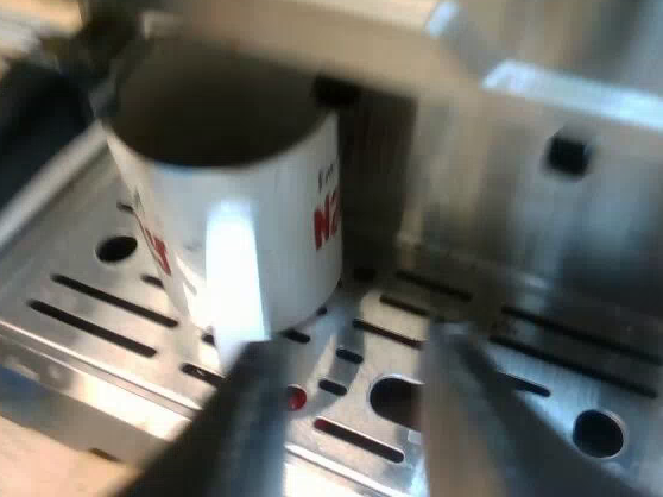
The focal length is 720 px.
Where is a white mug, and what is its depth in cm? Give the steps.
Position in the image: (222, 143)
Edge pixels: (140, 224), (336, 148)
Apparent size = sqrt((336 - 140)^2 + (224 - 148)^2) = 210 px
Physical size: about 7.8 cm
Distance from the camera = focal length * physical size / apparent size = 720 * 7.8 / 210 = 26.7 cm
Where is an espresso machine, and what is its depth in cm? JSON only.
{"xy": [513, 75], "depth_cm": 13.8}
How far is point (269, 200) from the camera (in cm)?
24.3
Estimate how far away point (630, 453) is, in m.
0.275
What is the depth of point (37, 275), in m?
0.349
